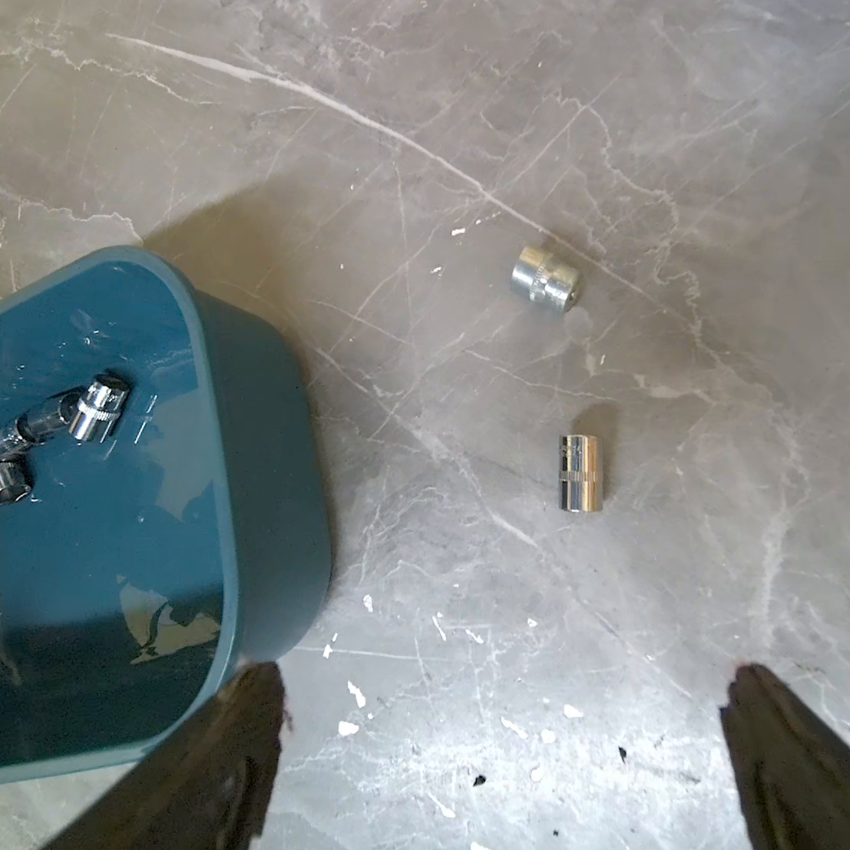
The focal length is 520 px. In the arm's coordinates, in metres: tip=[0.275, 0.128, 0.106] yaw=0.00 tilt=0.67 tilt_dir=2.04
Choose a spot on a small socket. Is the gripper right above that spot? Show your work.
Small socket: pixel (542, 277)
Spot straight below the gripper: (583, 579)
Offset right in the picture ≈ -0.010 m
Offset up in the picture ≈ 0.102 m
Picture right, in the arm's axes = (cos(yaw), sin(yaw)) = (cos(0.00), sin(0.00)) = (1.000, 0.000)
Picture up, in the arm's axes = (-sin(yaw), cos(yaw)) = (0.000, 1.000)
Move = offset right × picture right + offset up × picture up = -0.010 × (1.000, 0.000) + 0.102 × (0.000, 1.000) = (-0.010, 0.102) m
Target = tip + move = (0.275, 0.128) + (-0.010, 0.102) = (0.265, 0.230) m
Distance to move = √((-0.010)² + 0.102²) = 0.102 m
Lined up (within 0.02 m)? 0.102 ≥ 0.02, so no
